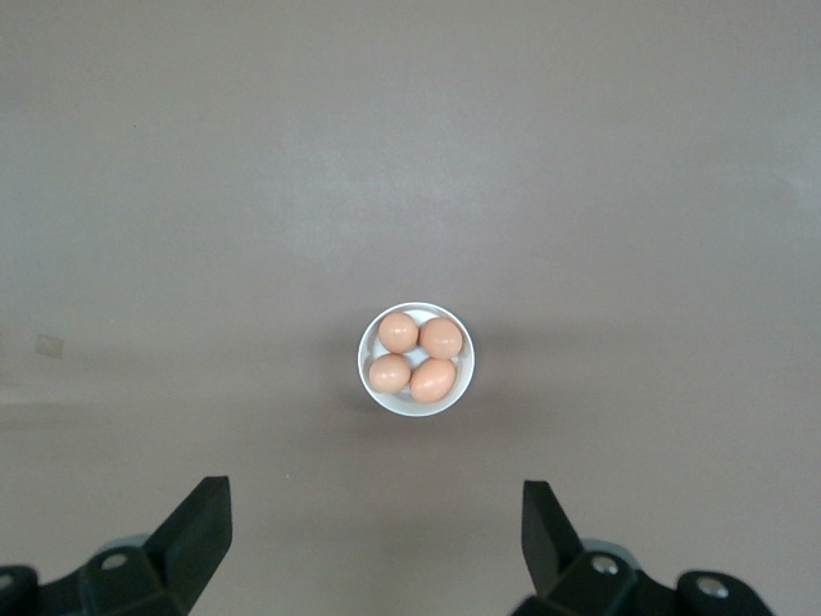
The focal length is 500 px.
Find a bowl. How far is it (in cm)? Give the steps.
Pixel: (398, 403)
Endpoints: (358, 359), (473, 359)
Span in pixels = 473 - 358 = 115 px
True span ≈ 12.1 cm
Distance = focal length * true span / span in pixels = 500 * 12.1 / 115 = 52.6 cm
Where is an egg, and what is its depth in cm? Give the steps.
Pixel: (431, 381)
Endpoints: (411, 380), (454, 380)
Span in pixels = 454 - 411 = 43 px
True span ≈ 4.5 cm
Distance = focal length * true span / span in pixels = 500 * 4.5 / 43 = 52.3 cm
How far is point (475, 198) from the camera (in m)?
0.541
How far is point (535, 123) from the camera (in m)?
0.533
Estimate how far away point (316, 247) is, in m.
0.546
